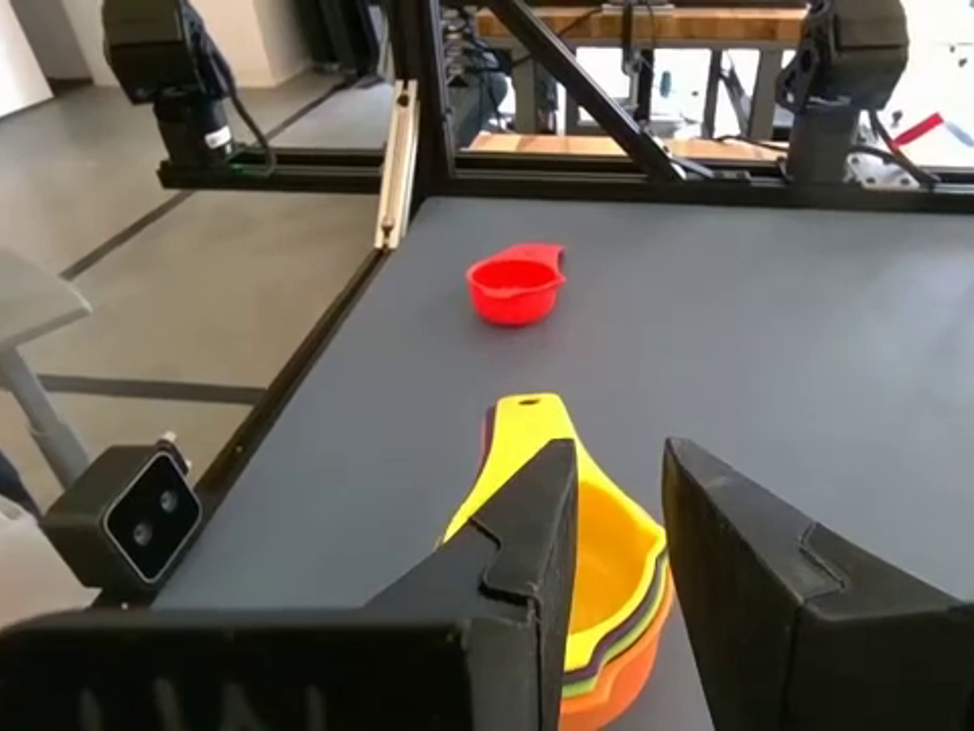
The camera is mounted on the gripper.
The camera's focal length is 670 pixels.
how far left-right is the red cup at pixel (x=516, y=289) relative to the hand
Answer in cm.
4 left

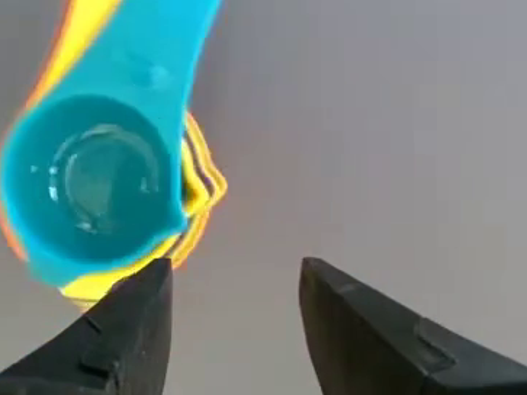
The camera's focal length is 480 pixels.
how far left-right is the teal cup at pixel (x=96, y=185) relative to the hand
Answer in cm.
5 left

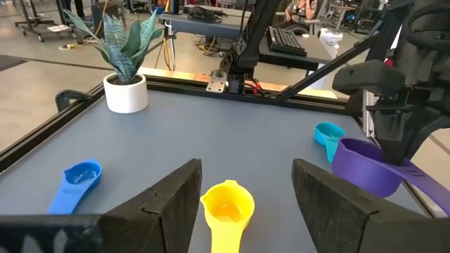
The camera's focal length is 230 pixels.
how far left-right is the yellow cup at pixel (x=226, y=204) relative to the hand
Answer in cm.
1 left

